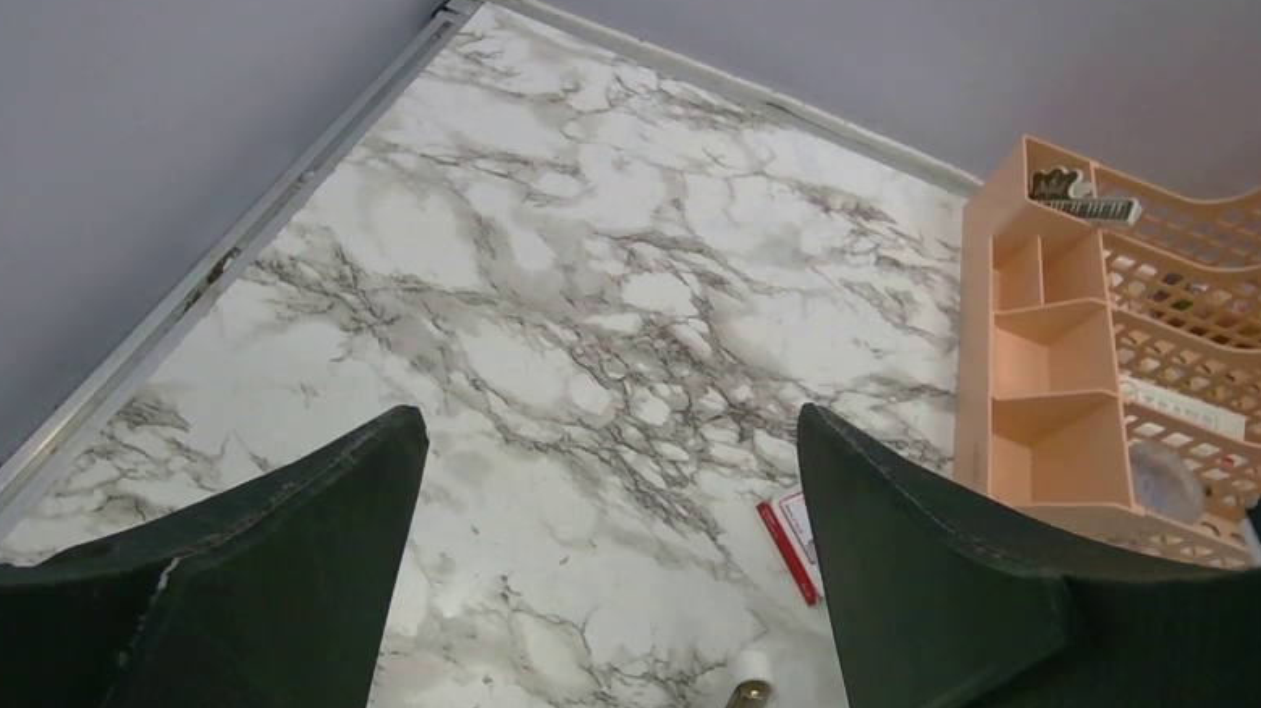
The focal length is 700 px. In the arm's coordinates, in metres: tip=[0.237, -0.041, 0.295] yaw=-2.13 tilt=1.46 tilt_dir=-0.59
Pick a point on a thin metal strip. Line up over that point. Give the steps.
Thin metal strip: pixel (15, 487)
Where the gripper would land: (518, 649)
Offset right in the image ≈ -0.280 m
Offset up in the image ≈ 0.076 m
Image right, in the arm's axes = (cos(yaw), sin(yaw)) = (cos(-2.13), sin(-2.13)) = (-0.531, -0.848)
Image up, in the arm's axes = (-sin(yaw), cos(yaw)) = (0.848, -0.531)
Move = offset right * image right + offset up * image up = -0.280 * (-0.531, -0.848) + 0.076 * (0.848, -0.531) = (0.213, 0.197) m
Goal = tip + move = (0.237, -0.041) + (0.213, 0.197) = (0.450, 0.156) m
Distance to move = sqrt(0.213^2 + 0.197^2) = 0.290 m
Lined up already (within 0.02 m)? 0.290 >= 0.02, so no
